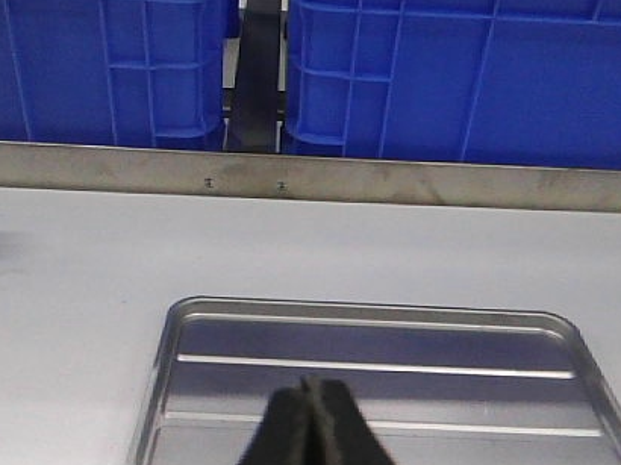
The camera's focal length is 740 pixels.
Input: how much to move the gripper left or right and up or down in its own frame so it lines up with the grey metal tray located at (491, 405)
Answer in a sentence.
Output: To line the gripper up with the grey metal tray located at (491, 405) in its own frame, it should move 9.5 cm right and 13.9 cm down.
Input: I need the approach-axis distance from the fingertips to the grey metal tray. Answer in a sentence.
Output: Measured along the approach axis, the fingertips are short of the grey metal tray by 22.1 cm.
